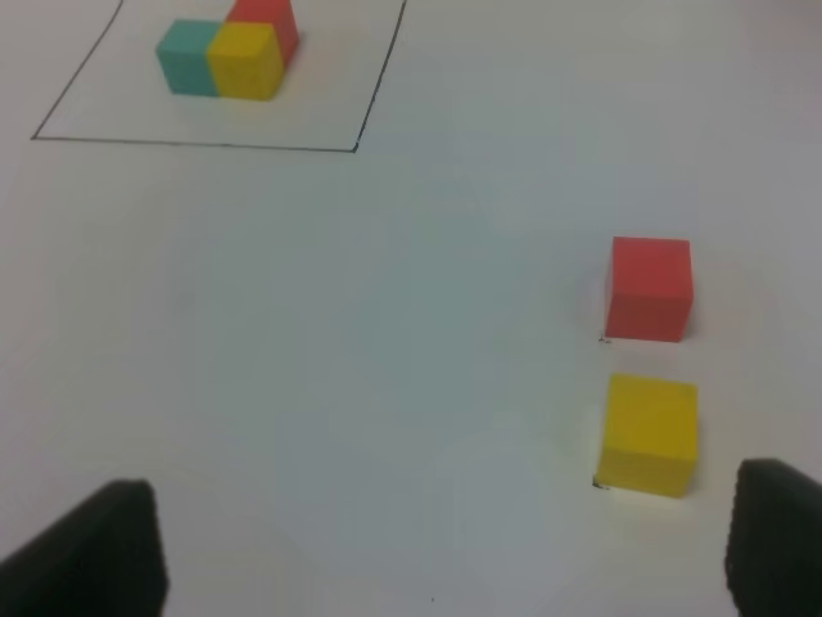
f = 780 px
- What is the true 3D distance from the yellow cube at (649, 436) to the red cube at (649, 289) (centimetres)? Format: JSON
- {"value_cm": 8.6}
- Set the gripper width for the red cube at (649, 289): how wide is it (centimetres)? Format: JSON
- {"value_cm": 4.1}
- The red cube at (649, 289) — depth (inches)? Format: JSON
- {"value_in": 15.9}
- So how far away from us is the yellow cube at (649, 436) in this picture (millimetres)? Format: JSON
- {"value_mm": 354}
